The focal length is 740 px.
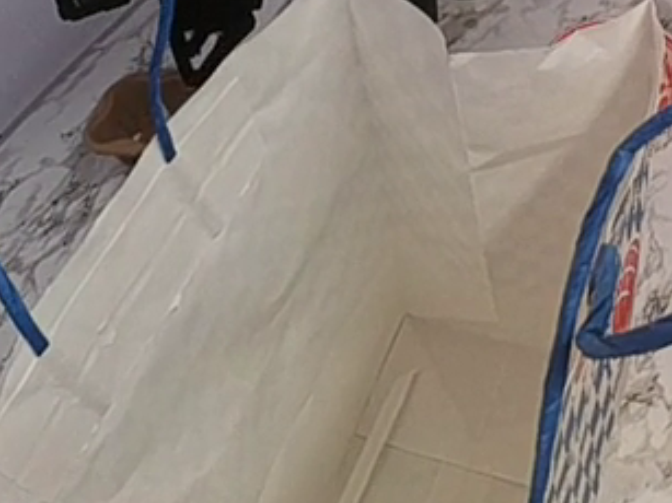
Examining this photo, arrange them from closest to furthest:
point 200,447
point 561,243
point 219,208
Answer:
point 219,208, point 200,447, point 561,243

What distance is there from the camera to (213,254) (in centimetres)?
26.3

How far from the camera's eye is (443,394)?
1.494 ft

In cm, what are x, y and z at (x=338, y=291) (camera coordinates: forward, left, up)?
(37.8, -0.1, -2.1)

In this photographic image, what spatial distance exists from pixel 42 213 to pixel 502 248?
0.47 m

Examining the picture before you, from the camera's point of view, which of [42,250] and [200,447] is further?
[42,250]

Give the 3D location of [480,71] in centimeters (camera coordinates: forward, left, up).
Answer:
(23.1, -4.7, 5.8)

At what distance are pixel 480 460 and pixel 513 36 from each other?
15.49 inches

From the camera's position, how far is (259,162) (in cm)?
27.5

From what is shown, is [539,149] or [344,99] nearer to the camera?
[539,149]

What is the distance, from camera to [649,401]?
0.42 m

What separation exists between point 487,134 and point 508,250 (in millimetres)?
82

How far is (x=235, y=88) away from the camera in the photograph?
253 millimetres

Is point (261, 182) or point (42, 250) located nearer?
point (261, 182)

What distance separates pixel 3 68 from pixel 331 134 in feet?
1.85

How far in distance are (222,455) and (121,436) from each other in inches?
3.04

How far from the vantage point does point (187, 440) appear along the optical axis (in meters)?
0.28

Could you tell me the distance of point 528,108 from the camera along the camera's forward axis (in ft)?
0.80

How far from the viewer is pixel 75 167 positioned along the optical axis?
666mm

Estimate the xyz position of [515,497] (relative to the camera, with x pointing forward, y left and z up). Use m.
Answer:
(0.406, -0.102, -0.144)

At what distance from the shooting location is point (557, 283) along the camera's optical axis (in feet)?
1.16

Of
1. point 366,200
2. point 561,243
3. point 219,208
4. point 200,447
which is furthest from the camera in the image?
point 366,200
